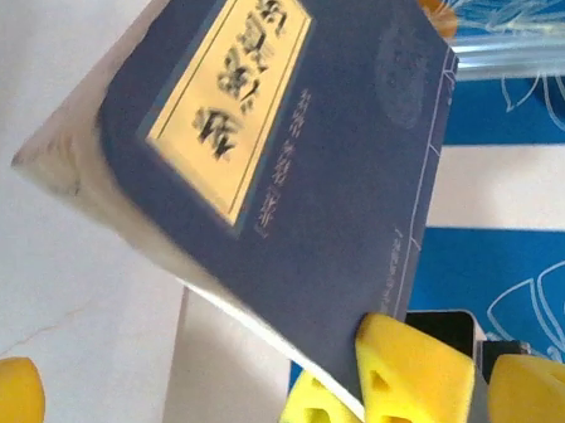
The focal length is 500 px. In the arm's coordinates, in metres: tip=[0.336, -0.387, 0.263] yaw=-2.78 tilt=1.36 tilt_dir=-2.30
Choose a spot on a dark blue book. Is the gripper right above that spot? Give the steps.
Dark blue book: pixel (253, 135)
Spot straight below the gripper: left of the image
Offset right in the image: about 0.035 m
Offset up in the image: about 0.051 m
Image right, in the arm's axes = (cos(yaw), sin(yaw)) = (cos(-2.78), sin(-2.78)) = (-0.935, -0.354)
Image up, in the arm's axes = (-sin(yaw), cos(yaw)) = (0.354, -0.935)
Move = offset right * image right + offset up * image up = 0.035 * (-0.935, -0.354) + 0.051 * (0.354, -0.935) = (-0.015, -0.060) m
New position = tip + move = (0.336, -0.387) + (-0.015, -0.060) = (0.321, -0.447) m
Distance to move = sqrt((-0.015)^2 + (-0.060)^2) = 0.062 m
Lined up (within 0.02 m)? 0.062 >= 0.02, so no
